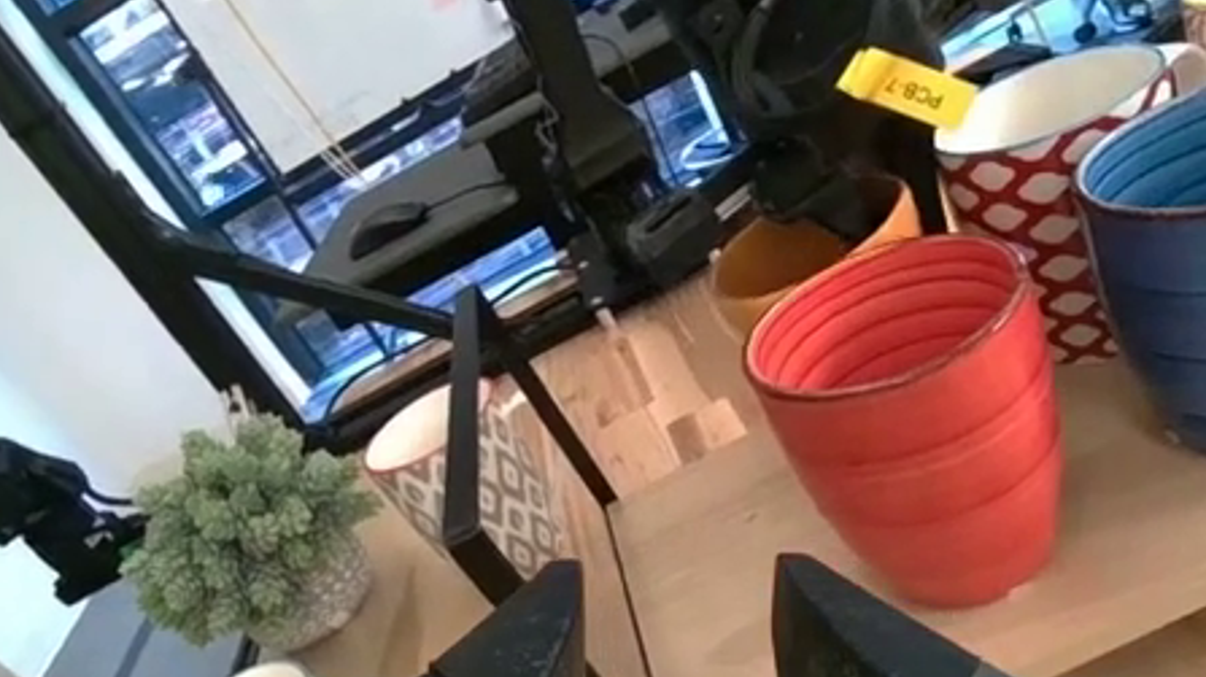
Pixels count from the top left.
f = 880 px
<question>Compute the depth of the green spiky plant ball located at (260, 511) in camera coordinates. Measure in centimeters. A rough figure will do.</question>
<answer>Depth: 51 centimeters.</answer>
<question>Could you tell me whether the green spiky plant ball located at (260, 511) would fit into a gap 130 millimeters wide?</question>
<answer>Yes</answer>
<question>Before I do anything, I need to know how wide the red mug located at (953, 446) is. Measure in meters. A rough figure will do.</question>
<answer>Best guess: 0.08 meters.</answer>
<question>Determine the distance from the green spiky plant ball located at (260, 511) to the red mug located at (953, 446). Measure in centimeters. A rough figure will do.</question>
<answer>About 39 centimeters apart.</answer>
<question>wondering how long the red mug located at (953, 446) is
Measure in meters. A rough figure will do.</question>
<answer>Maybe 0.12 meters.</answer>
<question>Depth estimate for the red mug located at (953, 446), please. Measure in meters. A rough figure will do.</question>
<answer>Roughly 0.25 meters from the viewpoint.</answer>
